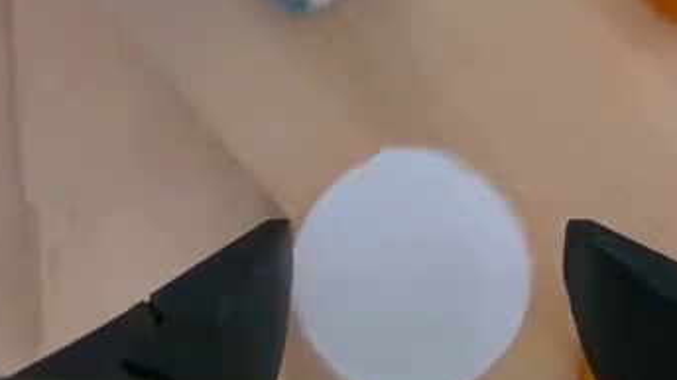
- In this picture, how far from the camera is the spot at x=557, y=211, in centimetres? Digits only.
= 18.9
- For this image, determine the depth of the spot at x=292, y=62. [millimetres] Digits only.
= 186
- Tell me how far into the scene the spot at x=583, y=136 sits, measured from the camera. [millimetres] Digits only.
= 191
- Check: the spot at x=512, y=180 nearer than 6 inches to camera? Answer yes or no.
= no
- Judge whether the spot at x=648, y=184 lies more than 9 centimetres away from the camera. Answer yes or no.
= yes
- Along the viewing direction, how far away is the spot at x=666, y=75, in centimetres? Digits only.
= 19.3
